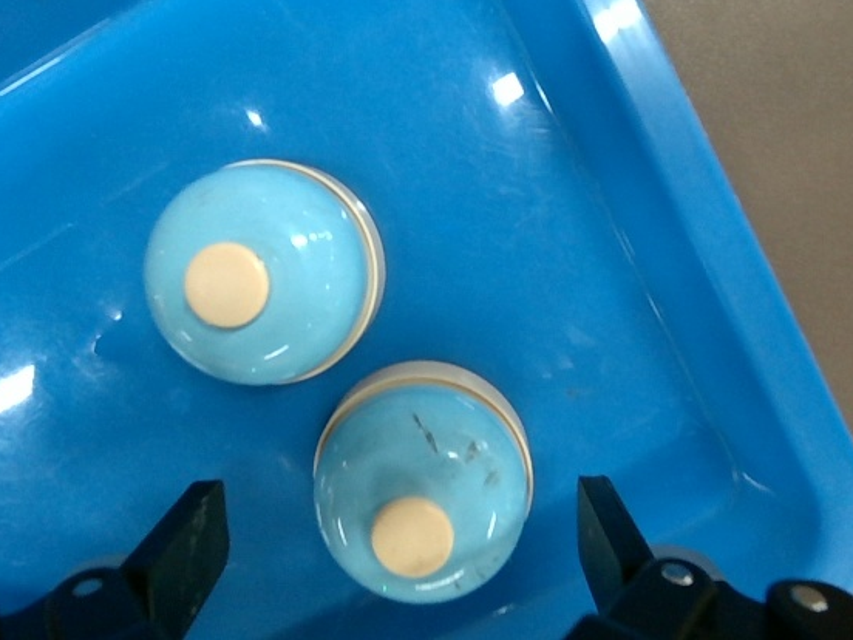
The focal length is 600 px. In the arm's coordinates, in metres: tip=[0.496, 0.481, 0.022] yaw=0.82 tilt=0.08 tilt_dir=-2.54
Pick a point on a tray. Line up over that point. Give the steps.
Tray: at (456, 53)
Where the gripper would land: (401, 489)
Gap right in the picture ≈ 0.016 m
Gap up in the picture ≈ 0.121 m
Picture right, in the arm's axes = (cos(yaw), sin(yaw)) = (cos(0.82), sin(0.82)) = (0.682, 0.731)
Picture up, in the arm's axes = (-sin(yaw), cos(yaw)) = (-0.731, 0.682)
Move = gap right × picture right + gap up × picture up = 0.016 × (0.682, 0.731) + 0.121 × (-0.731, 0.682) = (-0.078, 0.094) m
Target = tip + move = (0.496, 0.481) + (-0.078, 0.094) = (0.418, 0.575) m
Distance to move = √((-0.078)² + 0.094²) = 0.122 m
Lined up to begin with (within 0.02 m)? 0.122 ≥ 0.02, so no
